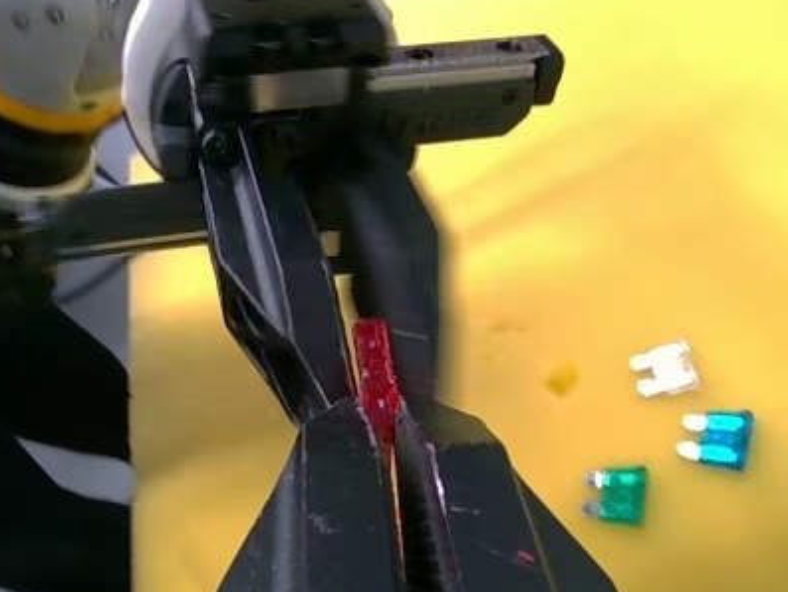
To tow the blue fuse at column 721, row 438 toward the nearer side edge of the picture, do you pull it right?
Yes

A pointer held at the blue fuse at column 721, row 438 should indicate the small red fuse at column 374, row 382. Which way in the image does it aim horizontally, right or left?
Left

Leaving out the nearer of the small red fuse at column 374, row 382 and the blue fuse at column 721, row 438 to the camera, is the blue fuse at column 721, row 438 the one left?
Yes

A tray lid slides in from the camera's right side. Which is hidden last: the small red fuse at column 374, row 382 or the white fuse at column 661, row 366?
The small red fuse

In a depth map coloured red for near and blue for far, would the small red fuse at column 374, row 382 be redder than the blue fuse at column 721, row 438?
Yes

